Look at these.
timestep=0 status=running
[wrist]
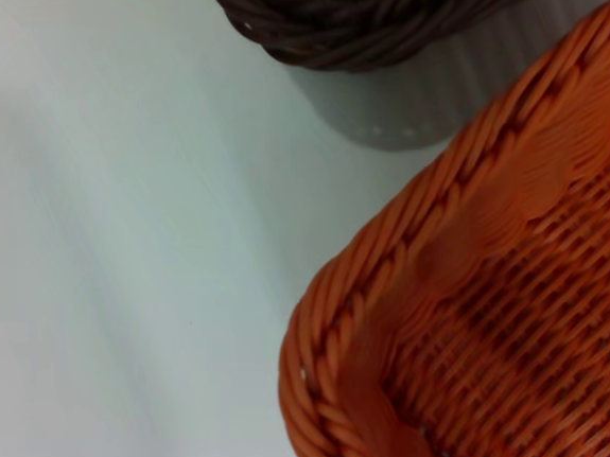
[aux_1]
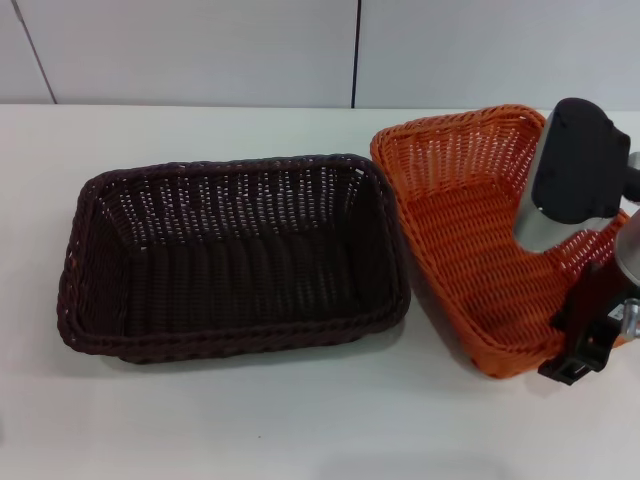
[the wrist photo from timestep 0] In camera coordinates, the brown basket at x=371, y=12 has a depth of 0.150 m.
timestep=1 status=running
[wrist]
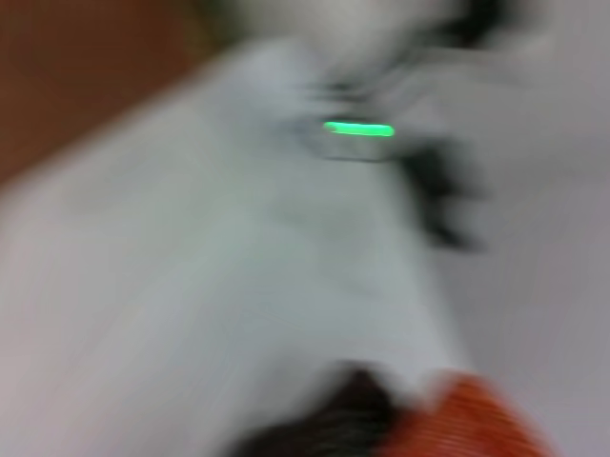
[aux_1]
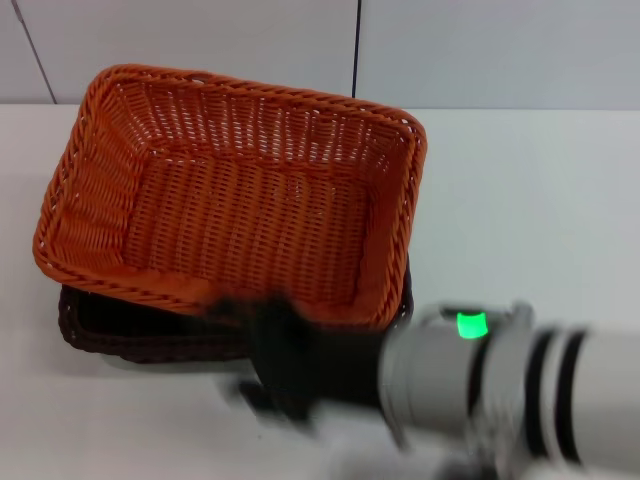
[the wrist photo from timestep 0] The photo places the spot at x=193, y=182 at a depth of 0.244 m.
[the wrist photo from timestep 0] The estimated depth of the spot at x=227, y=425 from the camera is 0.232 m.
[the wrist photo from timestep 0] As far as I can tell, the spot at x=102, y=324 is 0.235 m from the camera.
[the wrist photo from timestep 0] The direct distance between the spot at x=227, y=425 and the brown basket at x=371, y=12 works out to 0.153 m.
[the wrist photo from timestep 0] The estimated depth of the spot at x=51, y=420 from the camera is 0.229 m.
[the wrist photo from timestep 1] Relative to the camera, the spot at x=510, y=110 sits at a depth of 0.852 m.
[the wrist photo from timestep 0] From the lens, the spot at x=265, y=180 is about 0.245 m away.
